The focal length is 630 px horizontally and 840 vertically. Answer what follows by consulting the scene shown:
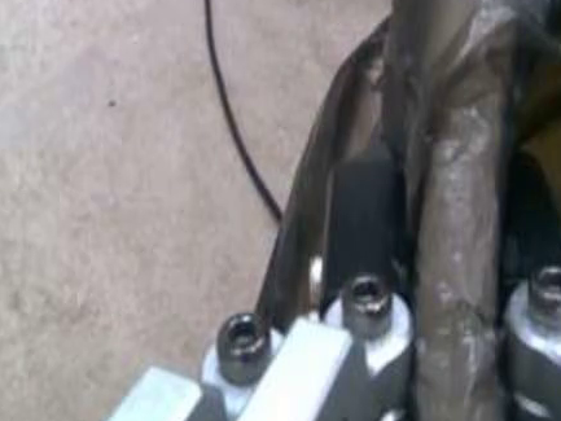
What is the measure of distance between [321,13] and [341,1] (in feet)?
0.089

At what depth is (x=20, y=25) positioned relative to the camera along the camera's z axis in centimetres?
72.2

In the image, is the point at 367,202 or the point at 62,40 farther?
the point at 62,40

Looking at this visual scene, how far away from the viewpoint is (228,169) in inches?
22.30

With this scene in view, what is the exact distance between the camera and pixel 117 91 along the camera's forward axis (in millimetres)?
639

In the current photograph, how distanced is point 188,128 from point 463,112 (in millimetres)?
503

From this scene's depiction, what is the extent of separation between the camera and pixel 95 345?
48.4cm

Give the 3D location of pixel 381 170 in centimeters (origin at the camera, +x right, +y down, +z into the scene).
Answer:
(2.1, -0.6, 13.0)

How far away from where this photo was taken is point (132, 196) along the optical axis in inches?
22.09

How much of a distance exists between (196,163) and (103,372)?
0.526ft

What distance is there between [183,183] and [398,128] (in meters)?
0.446

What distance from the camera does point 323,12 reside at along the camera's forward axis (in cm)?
68.3

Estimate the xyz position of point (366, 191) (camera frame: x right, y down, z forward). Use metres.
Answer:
(0.017, -0.003, 0.126)

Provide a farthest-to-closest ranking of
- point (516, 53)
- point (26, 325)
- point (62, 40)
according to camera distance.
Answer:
1. point (62, 40)
2. point (26, 325)
3. point (516, 53)

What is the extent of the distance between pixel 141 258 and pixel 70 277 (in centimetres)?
5.3

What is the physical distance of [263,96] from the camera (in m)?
0.615

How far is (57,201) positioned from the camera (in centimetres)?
56.7

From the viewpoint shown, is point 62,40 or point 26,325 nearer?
point 26,325

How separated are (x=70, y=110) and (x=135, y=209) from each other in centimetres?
13.3

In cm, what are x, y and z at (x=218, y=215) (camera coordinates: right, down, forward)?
(-4.9, 0.2, 53.7)

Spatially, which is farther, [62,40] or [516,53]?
[62,40]

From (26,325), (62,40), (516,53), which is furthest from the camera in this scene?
(62,40)

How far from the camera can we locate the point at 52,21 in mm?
720
